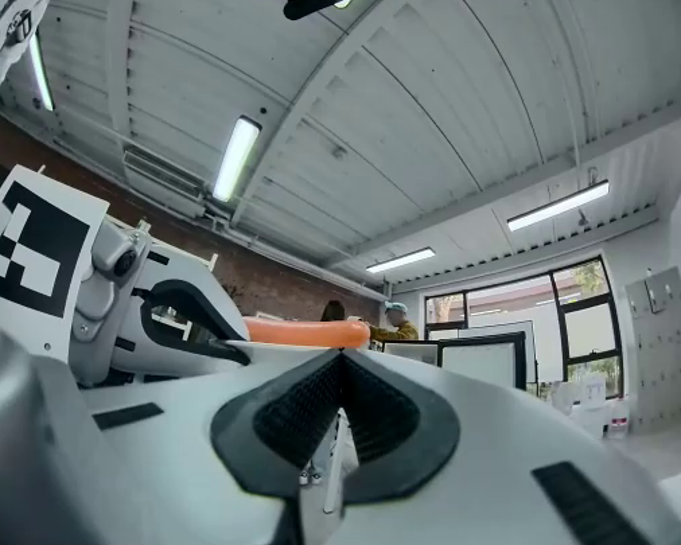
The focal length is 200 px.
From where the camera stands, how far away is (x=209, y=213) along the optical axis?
2.642 meters

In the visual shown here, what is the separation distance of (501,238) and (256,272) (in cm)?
406.6

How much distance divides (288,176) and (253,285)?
199.5 cm

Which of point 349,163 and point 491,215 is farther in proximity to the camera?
point 491,215

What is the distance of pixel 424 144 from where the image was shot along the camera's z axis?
1.559 metres

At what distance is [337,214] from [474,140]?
6.183ft

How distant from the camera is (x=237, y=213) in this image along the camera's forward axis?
271.2 centimetres

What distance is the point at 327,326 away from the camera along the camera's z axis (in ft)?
0.580

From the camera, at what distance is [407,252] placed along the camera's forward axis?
341.6 cm

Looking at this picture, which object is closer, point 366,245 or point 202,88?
point 202,88

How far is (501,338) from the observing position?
664mm

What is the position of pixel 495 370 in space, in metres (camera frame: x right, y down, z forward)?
(0.596, 0.395, 0.645)

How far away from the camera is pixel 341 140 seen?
5.475 ft

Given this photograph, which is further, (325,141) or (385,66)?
(325,141)

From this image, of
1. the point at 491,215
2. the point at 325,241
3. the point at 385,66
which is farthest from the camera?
the point at 325,241

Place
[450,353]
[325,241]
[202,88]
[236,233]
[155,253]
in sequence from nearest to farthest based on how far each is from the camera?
[155,253]
[450,353]
[202,88]
[236,233]
[325,241]

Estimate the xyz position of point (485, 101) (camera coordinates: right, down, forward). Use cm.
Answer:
(115.0, -130.5, 105.4)

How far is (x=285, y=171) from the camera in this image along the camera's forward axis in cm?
211.4

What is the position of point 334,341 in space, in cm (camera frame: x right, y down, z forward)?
(-0.5, 5.8, 16.8)

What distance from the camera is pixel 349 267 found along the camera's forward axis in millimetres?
4333

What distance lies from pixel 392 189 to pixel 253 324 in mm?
2314

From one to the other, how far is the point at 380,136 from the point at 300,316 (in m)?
3.212

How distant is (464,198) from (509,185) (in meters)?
0.523
